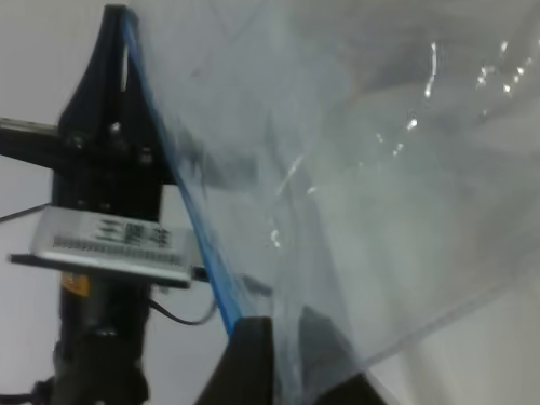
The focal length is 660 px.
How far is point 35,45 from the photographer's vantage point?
484 millimetres

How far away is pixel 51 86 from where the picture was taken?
0.480 meters

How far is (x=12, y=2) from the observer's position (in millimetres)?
489

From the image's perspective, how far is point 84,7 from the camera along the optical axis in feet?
1.600

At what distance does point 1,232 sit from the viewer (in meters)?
0.460
